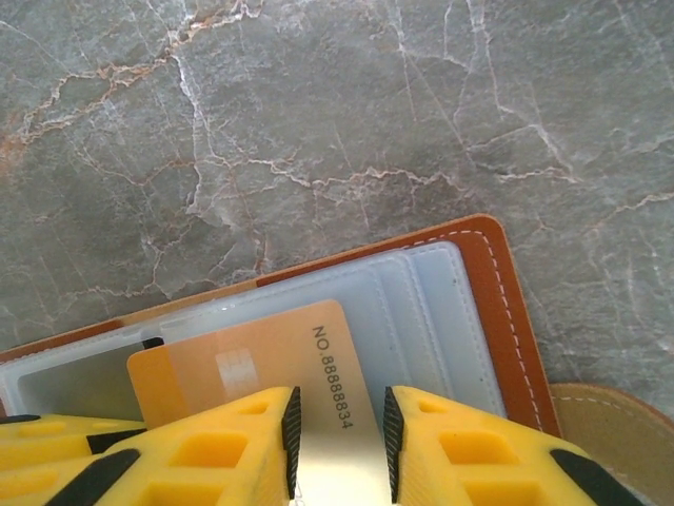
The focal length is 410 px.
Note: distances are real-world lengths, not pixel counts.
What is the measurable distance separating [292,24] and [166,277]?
0.072 m

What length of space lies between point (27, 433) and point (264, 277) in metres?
0.073

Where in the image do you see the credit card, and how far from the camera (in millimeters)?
(263,364), 96 millimeters

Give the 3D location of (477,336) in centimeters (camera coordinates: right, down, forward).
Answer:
(2.9, 1.9, 8.8)

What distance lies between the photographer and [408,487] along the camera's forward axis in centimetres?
6.8

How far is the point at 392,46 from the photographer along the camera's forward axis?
9.0cm

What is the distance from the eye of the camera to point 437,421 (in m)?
0.072

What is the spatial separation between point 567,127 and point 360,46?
0.047 meters

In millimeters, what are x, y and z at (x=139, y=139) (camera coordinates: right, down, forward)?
(-53, -29, 108)

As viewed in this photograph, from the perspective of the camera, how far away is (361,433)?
0.095 metres

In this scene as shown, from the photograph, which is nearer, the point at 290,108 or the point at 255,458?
the point at 255,458

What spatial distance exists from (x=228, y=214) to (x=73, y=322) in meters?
0.062

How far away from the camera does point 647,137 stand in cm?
8.1

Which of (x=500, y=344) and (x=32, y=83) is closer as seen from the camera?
(x=500, y=344)

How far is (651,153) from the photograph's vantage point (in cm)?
8.2

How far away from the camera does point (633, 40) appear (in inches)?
3.14

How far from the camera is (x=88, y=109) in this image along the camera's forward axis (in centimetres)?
11.0
